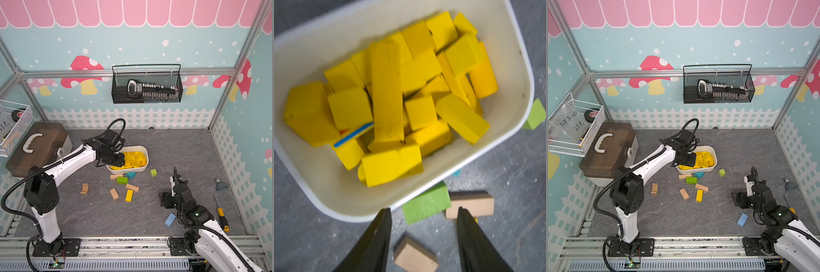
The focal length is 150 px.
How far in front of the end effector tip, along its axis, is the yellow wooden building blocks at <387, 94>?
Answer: 91 mm
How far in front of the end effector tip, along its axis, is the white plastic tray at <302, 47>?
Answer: 82 mm
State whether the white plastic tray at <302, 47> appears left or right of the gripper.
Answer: left
